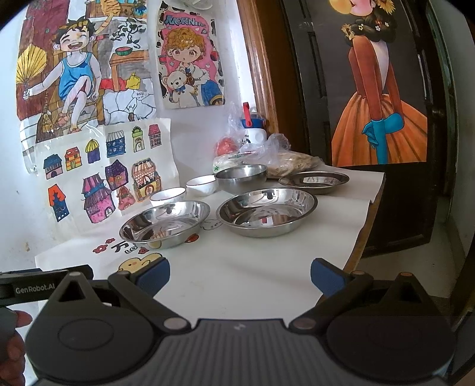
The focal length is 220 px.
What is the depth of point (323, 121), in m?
0.879
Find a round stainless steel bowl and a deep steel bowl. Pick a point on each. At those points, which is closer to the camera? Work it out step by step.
Round stainless steel bowl: at (236, 180), depth ~ 47.0 cm
Deep steel bowl: at (167, 225), depth ~ 39.2 cm
Compare the depths: 39.2 < 47.0
Closer to the camera: deep steel bowl
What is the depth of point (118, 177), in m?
0.488
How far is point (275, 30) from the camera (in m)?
0.669
